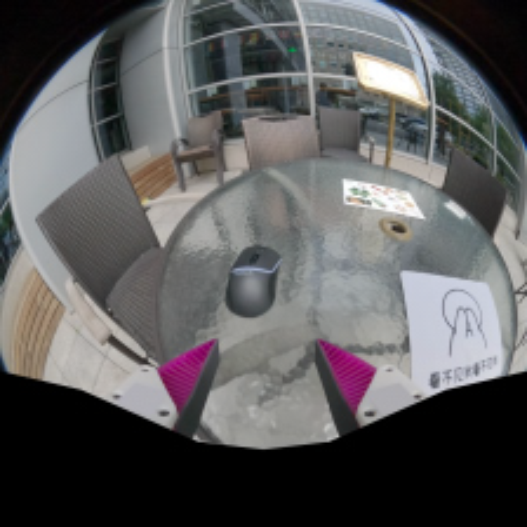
What's the distance to the mouse @ (250, 288) from the camera position? No need to be exact. Write numbers in words. Twenty-five centimetres.
I'm curious how wide the mouse @ (250, 288) is. No need to be exact. Write numbers in words. Six centimetres.
